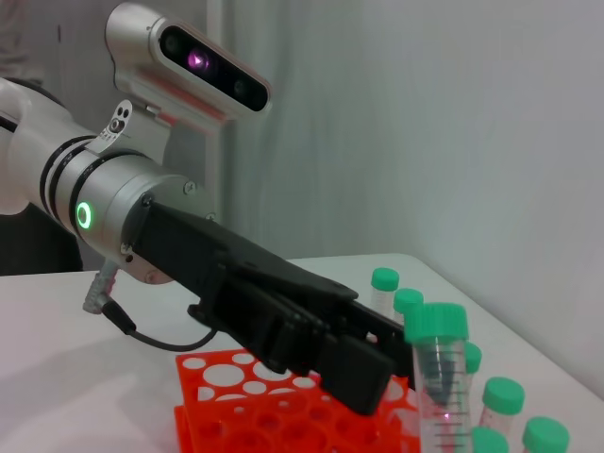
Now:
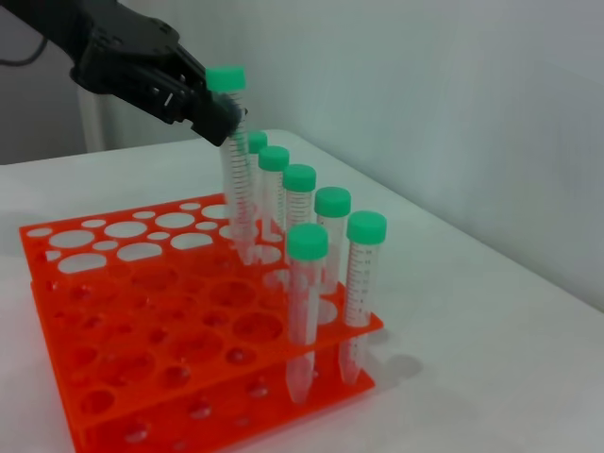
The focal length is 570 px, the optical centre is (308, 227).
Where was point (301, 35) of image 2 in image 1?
[439, 169]
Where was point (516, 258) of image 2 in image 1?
out of view
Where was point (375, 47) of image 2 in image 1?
[520, 194]
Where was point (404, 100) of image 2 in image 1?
[548, 252]
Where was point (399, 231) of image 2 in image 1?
[535, 394]
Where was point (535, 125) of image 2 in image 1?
out of view
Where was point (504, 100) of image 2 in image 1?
out of view
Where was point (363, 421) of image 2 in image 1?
out of view
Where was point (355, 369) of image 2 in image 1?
out of view
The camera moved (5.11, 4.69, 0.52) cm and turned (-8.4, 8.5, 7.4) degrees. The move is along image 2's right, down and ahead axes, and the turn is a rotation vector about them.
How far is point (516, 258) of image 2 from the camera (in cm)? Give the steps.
Same point in image 1: out of view, so can't triangulate
Estimated depth ≈ 55.8 cm
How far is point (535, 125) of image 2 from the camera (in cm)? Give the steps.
Same point in image 1: out of view, so can't triangulate
Estimated depth ≈ 50.6 cm
